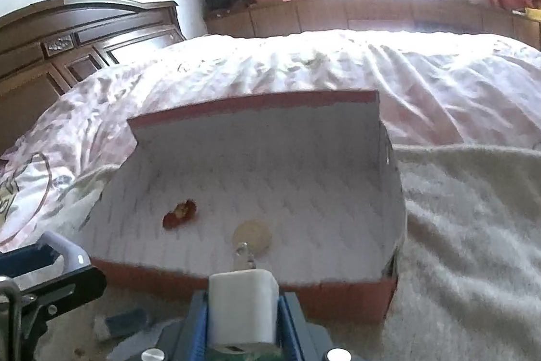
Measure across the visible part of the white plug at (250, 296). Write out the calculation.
True size ≈ 2.6 cm
Edges: (208, 296), (278, 296)
Apparent size = 278 - 208 = 70 px
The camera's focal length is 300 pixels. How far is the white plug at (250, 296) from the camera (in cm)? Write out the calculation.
Depth = focal length × true size / apparent size = 300 × 2.6 / 70 = 11.1 cm
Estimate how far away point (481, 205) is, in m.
0.207
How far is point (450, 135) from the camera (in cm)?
27.1
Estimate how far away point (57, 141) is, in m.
0.552
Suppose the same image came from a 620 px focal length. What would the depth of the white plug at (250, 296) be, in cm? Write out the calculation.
Depth = focal length × true size / apparent size = 620 × 2.6 / 70 = 23.0 cm
